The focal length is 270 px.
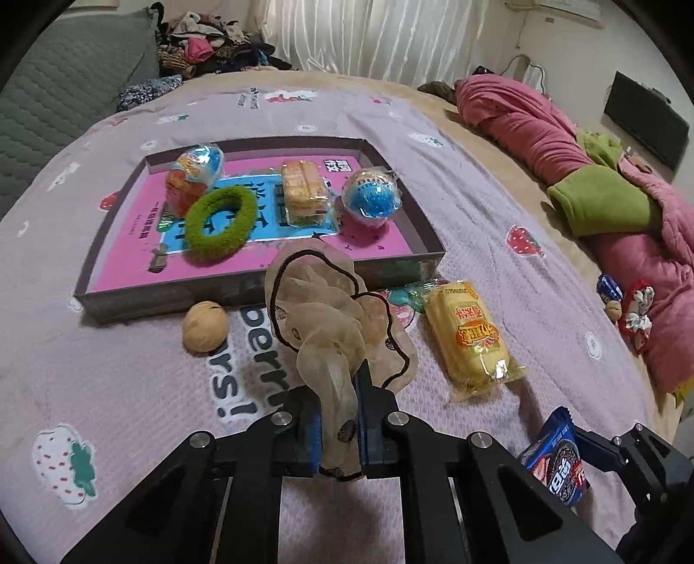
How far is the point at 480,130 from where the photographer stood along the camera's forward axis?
2.188ft

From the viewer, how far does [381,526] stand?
3.96 inches

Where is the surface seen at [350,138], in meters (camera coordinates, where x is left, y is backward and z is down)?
(-0.010, -0.321, -0.217)

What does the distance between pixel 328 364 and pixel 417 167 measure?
36.5 cm

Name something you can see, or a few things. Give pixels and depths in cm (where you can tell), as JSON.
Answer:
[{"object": "yellow cake packet", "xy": [471, 334], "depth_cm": 15.9}, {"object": "walnut", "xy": [205, 326], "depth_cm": 15.2}, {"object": "green scrunchie", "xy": [221, 224]}, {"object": "small blue packet", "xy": [610, 289]}, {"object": "wrapped wafer", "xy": [304, 187], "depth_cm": 23.1}, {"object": "beige sheer scrunchie", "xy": [323, 313], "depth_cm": 10.4}]

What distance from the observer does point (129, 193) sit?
21.6 centimetres

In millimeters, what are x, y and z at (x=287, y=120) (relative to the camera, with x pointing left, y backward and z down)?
(99, -397, -316)

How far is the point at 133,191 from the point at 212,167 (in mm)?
120

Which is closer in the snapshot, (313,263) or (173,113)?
(313,263)

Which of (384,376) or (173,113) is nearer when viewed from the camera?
(384,376)

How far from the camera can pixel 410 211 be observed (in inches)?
9.87

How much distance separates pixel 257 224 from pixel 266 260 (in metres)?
0.048

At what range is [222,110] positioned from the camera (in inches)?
16.59

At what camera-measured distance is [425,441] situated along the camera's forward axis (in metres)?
0.068

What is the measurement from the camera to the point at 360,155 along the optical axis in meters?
0.334

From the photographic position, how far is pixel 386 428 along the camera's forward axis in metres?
0.075

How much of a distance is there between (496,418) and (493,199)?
33.6cm
